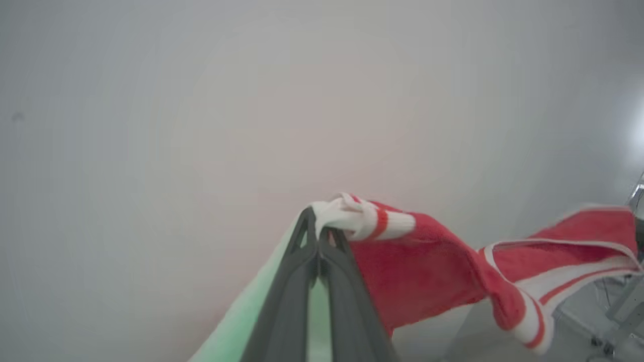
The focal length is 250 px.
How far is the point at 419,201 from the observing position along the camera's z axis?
1.151 feet

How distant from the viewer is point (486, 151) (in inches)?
16.01

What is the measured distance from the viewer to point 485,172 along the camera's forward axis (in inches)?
16.02

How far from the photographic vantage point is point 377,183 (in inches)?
13.17

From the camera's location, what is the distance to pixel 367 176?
332 mm

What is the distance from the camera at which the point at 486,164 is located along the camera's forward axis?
40.7cm

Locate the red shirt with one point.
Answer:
(422,271)

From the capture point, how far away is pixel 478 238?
0.40 metres

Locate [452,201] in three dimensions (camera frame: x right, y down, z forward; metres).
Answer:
(0.200, 0.040, 0.374)

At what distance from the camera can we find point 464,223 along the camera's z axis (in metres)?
0.39
